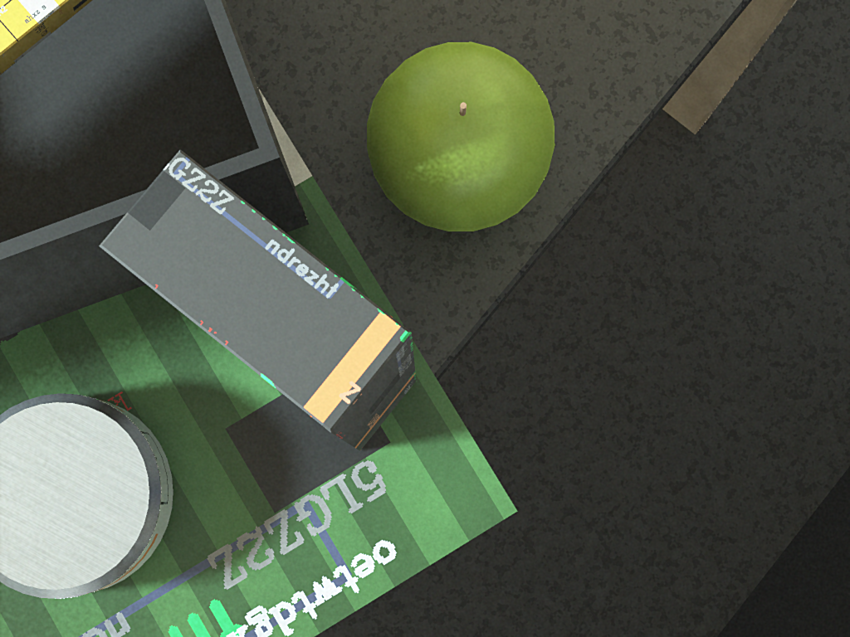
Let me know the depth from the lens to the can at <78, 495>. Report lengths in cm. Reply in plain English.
The estimated depth of the can at <78, 495> from the camera is 54.5 centimetres.
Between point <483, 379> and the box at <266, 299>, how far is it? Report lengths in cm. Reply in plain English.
The estimated distance from point <483, 379> to the box at <266, 299> is 87.4 centimetres.
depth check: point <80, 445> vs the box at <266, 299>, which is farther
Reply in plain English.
Between point <80, 445> and the box at <266, 299>, the more distant from the lens is point <80, 445>.
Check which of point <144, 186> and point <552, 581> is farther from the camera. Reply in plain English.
Of point <144, 186> and point <552, 581>, the more distant from the viewpoint is point <552, 581>.
